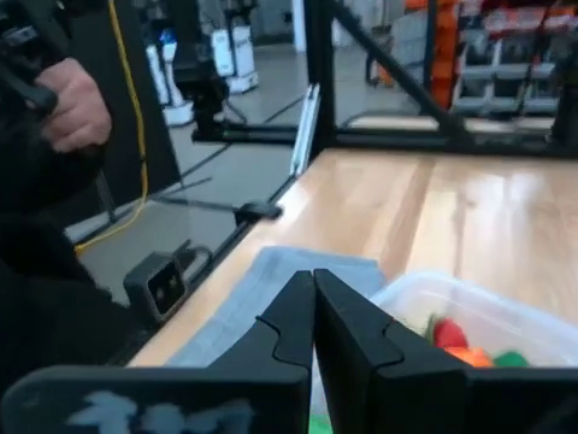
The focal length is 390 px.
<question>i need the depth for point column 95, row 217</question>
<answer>Looks like 7.2 ft.</answer>
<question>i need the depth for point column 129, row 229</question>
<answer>Looks like 6.8 ft.</answer>
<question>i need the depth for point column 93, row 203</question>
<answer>Looks like 7.0 ft.</answer>
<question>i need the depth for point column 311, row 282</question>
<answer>Looks like 0.3 ft.</answer>
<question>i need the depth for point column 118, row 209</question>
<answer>Looks like 7.4 ft.</answer>
